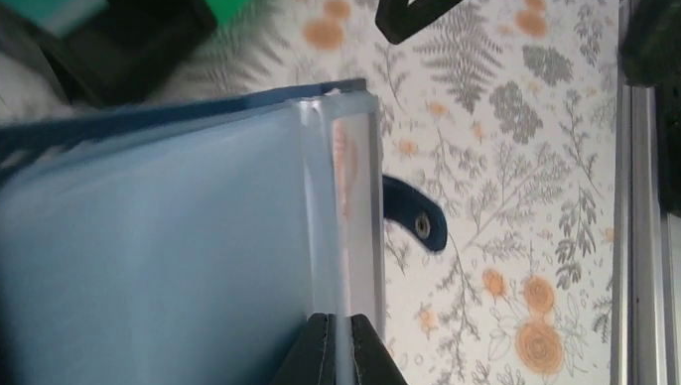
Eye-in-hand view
Prompt: Compared to pixel (31, 232), how much farther from the lens is pixel (663, 73)?
A: 0.030 m
B: 0.052 m
Response: A

Prompt: Compared to pixel (212, 150), how much farther from the lens is pixel (26, 101)?
A: 0.117 m
B: 0.230 m
Response: B

Prompt: Compared to pixel (347, 145), how much farther from the lens is pixel (524, 187)?
A: 0.284 m
B: 0.555 m
C: 1.086 m
Response: A

